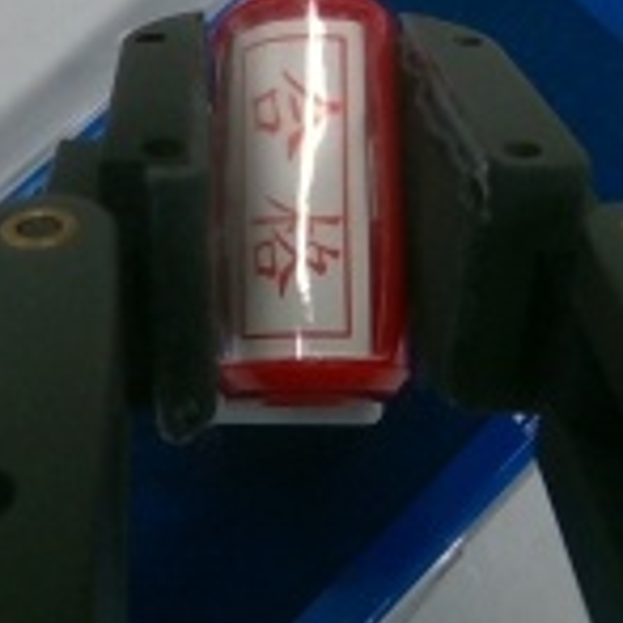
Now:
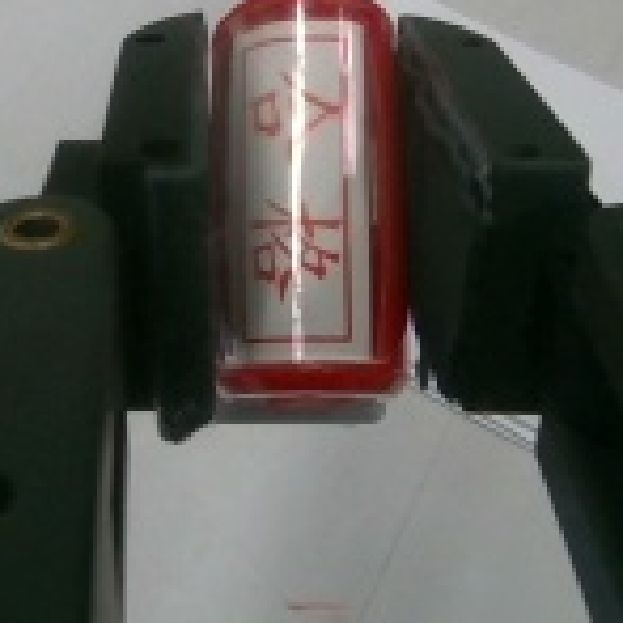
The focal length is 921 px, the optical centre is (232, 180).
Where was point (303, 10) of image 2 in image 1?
moved
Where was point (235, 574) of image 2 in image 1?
out of view
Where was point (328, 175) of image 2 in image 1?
moved
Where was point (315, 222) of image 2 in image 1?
moved
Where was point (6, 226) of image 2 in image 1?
on the gripper
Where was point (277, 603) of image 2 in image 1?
out of view
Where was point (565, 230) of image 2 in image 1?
on the gripper
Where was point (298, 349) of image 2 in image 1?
moved
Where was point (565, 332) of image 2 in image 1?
on the gripper
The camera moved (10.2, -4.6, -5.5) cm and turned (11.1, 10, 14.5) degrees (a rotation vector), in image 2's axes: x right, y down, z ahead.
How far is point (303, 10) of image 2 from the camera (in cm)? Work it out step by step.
In image 1: it moved, so can't triangulate
Depth by eye: about 10.6 cm
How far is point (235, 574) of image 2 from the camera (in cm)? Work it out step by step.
In image 1: out of view, so can't triangulate
Depth by eye: about 20.8 cm
